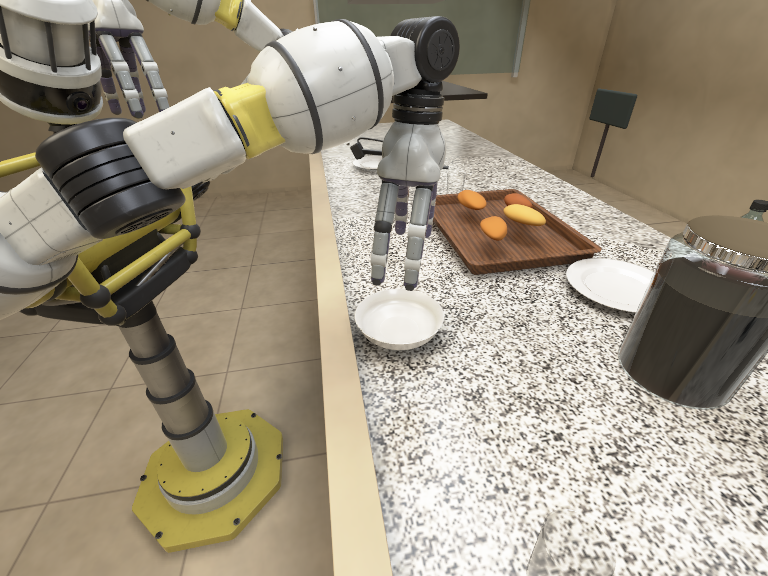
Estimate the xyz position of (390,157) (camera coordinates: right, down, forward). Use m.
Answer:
(0.011, -0.213, 0.597)

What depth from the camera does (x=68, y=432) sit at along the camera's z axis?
5.767 feet

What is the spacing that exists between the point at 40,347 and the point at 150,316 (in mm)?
1875

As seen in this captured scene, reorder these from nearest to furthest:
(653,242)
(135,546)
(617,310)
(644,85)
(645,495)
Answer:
(645,495) → (617,310) → (653,242) → (135,546) → (644,85)

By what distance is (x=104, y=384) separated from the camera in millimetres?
2003

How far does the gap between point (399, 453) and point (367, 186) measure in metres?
1.329

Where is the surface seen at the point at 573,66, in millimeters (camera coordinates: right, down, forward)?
(2248, -2627, 4349)

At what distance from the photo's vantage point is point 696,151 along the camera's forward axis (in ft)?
11.133

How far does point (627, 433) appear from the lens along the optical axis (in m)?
0.622

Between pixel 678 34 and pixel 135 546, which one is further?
pixel 678 34

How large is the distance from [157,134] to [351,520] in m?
0.541

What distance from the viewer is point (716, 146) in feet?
10.562

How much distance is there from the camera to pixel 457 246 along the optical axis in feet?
3.599

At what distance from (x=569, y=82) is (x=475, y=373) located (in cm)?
500.4

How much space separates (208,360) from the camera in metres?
2.140

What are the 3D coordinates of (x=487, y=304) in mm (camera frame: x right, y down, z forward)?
(263, 42, 931)

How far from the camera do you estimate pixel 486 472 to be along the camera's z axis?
1.873 ft

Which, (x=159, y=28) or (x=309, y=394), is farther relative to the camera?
(x=159, y=28)

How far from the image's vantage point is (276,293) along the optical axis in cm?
269.9

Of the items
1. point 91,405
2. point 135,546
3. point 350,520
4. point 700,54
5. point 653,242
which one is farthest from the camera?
point 700,54

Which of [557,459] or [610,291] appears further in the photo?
[610,291]

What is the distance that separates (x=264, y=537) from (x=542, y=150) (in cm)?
512.1

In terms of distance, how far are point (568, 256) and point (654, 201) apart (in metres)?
3.745
